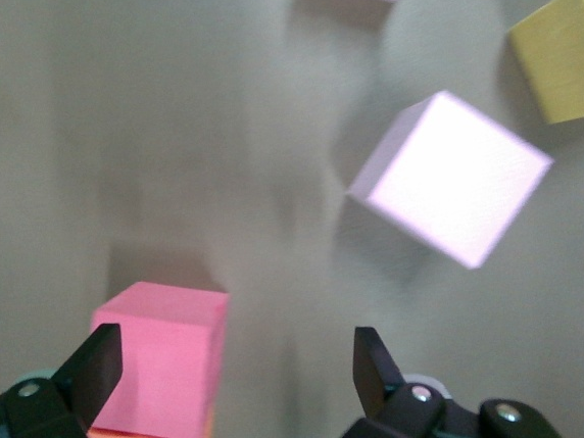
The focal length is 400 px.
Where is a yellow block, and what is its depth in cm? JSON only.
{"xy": [549, 40], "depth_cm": 21.5}
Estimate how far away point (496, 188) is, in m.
0.181
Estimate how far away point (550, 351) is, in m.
0.243
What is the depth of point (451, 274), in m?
0.244
